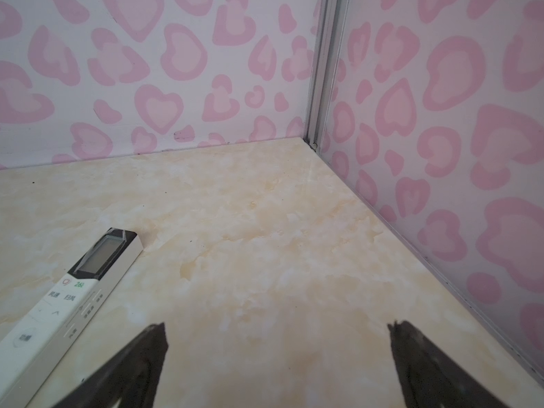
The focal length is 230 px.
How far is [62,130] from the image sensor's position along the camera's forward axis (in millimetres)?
370

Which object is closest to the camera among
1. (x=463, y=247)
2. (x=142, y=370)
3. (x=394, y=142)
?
(x=142, y=370)

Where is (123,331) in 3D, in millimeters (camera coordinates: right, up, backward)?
(-117, -94, -184)

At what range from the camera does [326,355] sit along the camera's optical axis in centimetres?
18.1

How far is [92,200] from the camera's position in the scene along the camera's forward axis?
30.0 cm

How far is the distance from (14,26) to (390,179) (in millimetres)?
538

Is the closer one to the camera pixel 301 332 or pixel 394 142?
pixel 301 332

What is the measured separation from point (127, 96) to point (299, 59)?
300 millimetres

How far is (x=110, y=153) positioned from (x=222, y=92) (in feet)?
0.721

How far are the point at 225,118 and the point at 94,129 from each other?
0.214m

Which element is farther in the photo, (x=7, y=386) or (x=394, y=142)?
(x=394, y=142)

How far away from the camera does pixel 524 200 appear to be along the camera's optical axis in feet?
0.721

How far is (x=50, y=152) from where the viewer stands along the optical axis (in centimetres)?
38.0

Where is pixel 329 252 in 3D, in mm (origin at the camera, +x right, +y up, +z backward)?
(65, -51, -259)

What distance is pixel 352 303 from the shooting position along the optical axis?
0.215 metres

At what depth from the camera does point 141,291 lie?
0.211 m

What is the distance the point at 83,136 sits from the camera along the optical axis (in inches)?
15.15

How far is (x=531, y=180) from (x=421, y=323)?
16.4 centimetres

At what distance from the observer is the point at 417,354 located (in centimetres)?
7.4

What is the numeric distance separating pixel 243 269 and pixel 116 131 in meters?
0.334

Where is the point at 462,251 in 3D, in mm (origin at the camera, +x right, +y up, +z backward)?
(234, -54, -278)

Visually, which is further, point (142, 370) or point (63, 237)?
point (63, 237)

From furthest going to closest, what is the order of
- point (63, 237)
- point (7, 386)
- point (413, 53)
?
point (413, 53), point (63, 237), point (7, 386)
